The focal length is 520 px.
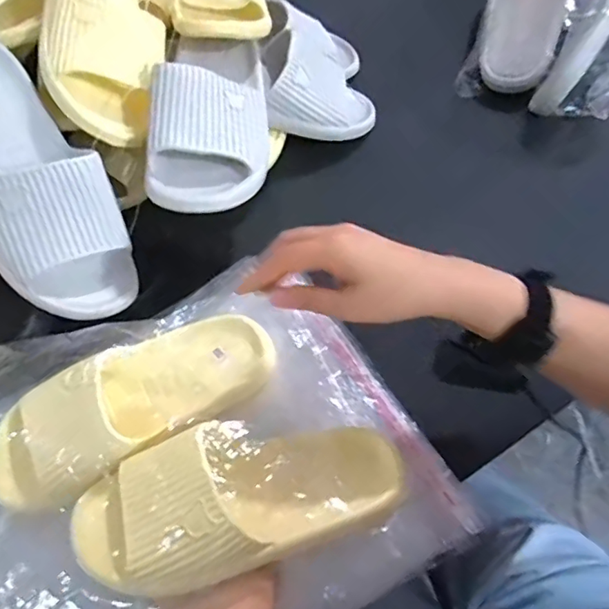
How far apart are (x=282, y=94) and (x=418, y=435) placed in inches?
15.61

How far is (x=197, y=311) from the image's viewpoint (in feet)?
1.611

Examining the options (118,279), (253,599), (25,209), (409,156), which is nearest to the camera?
(253,599)

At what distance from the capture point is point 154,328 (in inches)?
18.10

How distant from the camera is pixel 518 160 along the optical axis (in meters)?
0.689

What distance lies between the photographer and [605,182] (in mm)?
696

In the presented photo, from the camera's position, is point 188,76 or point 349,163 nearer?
point 188,76

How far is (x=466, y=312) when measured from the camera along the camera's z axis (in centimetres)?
35.0

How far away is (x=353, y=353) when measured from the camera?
48.9cm

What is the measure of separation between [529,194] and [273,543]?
57.7 cm

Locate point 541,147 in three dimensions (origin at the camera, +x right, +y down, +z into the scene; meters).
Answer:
(0.309, -0.203, 0.686)

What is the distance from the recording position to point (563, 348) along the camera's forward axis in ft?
1.171

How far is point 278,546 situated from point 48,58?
1.534 feet

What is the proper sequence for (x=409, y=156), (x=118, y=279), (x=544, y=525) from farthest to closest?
(x=409, y=156), (x=544, y=525), (x=118, y=279)

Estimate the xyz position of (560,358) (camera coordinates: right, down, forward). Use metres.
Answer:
(0.181, 0.038, 0.363)

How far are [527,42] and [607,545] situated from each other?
3.423 ft

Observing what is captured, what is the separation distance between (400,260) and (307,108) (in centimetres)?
32.2

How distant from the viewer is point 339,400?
1.528 ft

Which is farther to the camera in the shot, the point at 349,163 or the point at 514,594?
the point at 349,163

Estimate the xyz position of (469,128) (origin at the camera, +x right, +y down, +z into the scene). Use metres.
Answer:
(0.215, -0.228, 0.692)

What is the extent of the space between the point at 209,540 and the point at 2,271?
30.6 cm

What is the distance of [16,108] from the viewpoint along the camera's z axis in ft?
1.638

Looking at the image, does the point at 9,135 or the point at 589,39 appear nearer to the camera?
the point at 9,135
